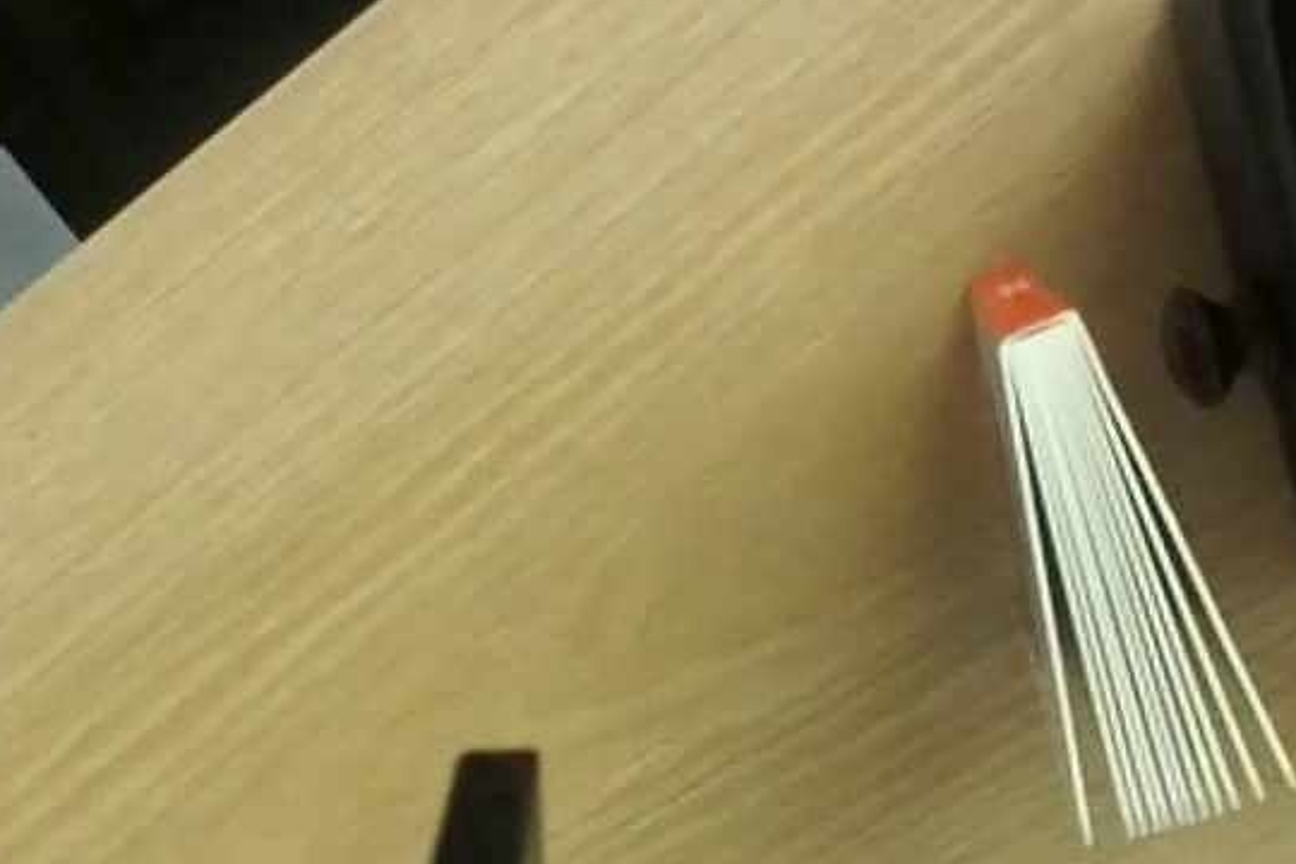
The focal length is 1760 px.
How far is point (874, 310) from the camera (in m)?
0.371
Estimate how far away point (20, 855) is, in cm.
42.3
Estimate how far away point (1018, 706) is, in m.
0.389
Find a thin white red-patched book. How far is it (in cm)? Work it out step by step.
Pixel: (1136, 646)
Edges: (1062, 301), (1192, 822)
Size in pixels = √((1192 − 1062)² + (822 − 301)²) = 537 px
Real size ≈ 8.9 cm
Depth = focal length × real size ÷ size in pixels = 1760 × 8.9 ÷ 537 = 29.2 cm
